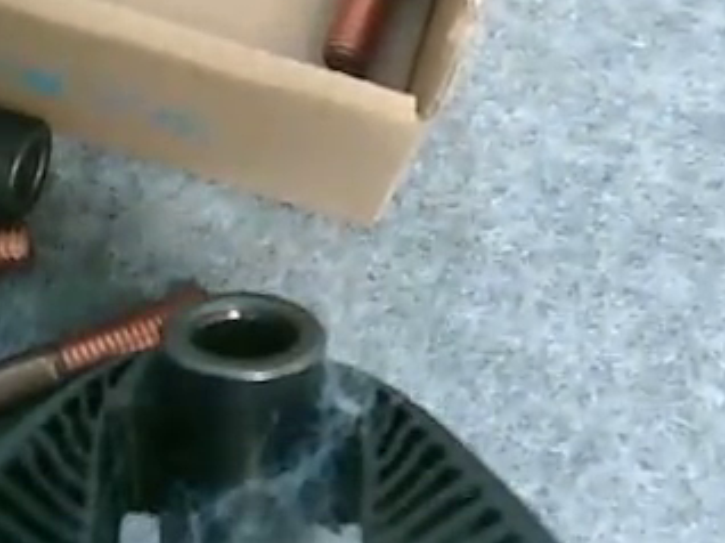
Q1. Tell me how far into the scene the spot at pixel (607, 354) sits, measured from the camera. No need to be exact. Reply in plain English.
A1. The spot at pixel (607, 354) sits 192 millimeters from the camera.

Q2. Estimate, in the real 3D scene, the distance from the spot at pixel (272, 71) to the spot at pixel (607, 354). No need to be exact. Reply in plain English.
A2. The spot at pixel (272, 71) and the spot at pixel (607, 354) sit about 87 millimeters from each other.

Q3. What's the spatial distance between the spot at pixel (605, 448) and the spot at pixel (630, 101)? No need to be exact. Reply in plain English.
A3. The direct distance between the spot at pixel (605, 448) and the spot at pixel (630, 101) works out to 68 millimeters.

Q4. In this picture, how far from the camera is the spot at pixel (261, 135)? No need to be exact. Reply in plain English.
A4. The distance between the lens and the spot at pixel (261, 135) is 163 millimeters.

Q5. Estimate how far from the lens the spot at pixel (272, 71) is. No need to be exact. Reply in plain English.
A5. In this image, the depth of the spot at pixel (272, 71) is roughly 143 millimeters.

